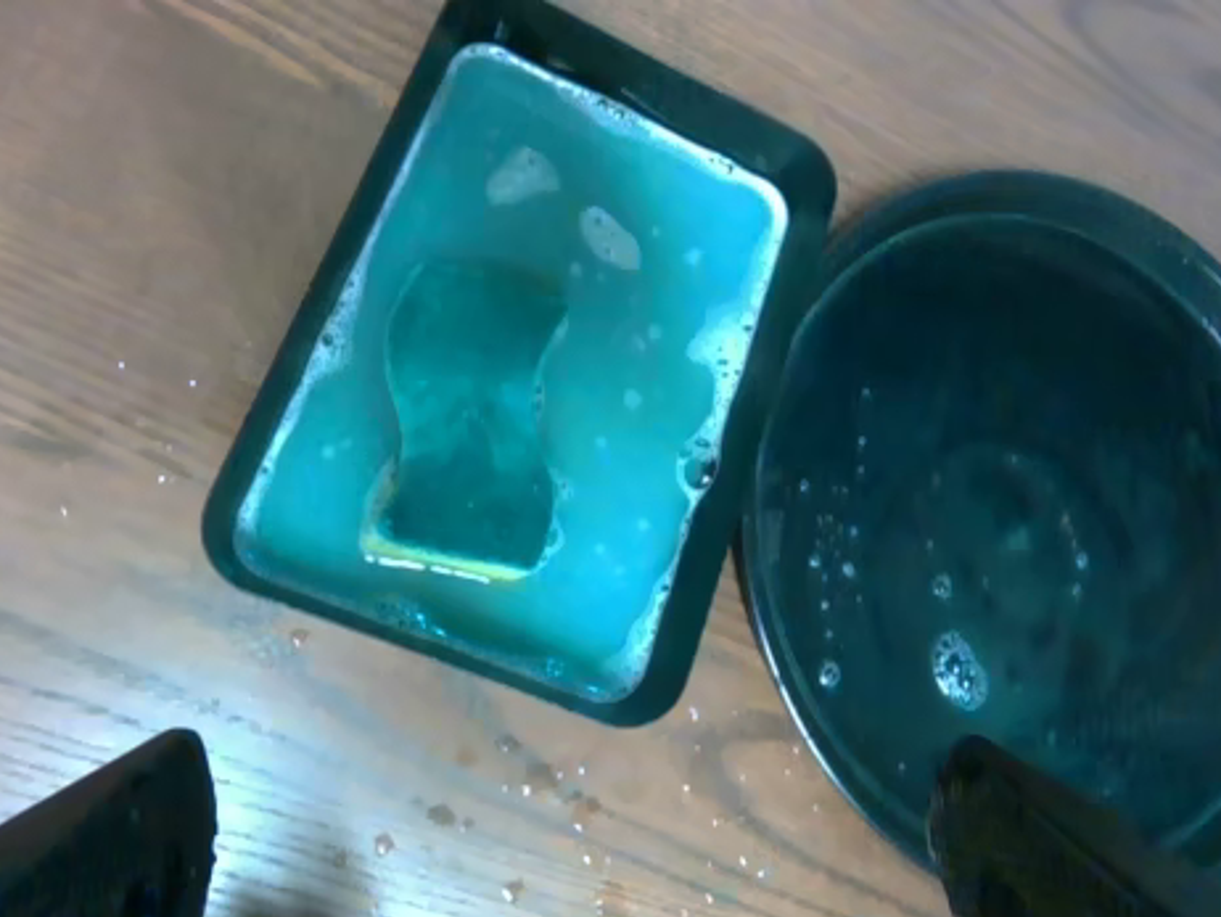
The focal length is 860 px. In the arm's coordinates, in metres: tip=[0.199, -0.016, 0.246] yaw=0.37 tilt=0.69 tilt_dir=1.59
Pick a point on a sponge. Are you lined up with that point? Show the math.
Sponge: at (463, 426)
Where the gripper would land if lowered straight down: (395, 674)
Gap right in the image ≈ 0.022 m
Gap up in the image ≈ 0.100 m
Image right, in the arm's axes = (cos(yaw), sin(yaw)) = (cos(0.37), sin(0.37)) = (0.932, 0.362)
Image up, in the arm's axes = (-sin(yaw), cos(yaw)) = (-0.362, 0.932)
Move = gap right · image right + gap up · image up = 0.022 · (0.932, 0.362) + 0.100 · (-0.362, 0.932) = (-0.016, 0.101) m
Goal = tip + move = (0.199, -0.016) + (-0.016, 0.101) = (0.183, 0.085) m
Distance to move = √((-0.016)² + 0.101²) = 0.102 m
Lined up (within 0.02 m)? 0.102 ≥ 0.02, so no
